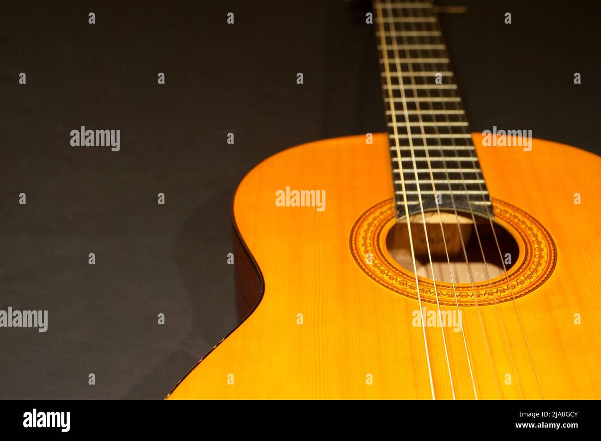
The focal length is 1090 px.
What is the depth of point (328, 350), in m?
0.734
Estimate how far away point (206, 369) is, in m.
0.718
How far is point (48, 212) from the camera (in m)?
1.047
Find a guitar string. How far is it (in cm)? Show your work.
Pixel: (517, 309)
Endpoints: (486, 208), (544, 398)
Size in pixels = sqrt((544 - 486)^2 + (398 - 208)^2) = 199 px
Real size ≈ 13.5 cm
Depth = focal length * real size / size in pixels = 1090 * 13.5 / 199 = 73.9 cm
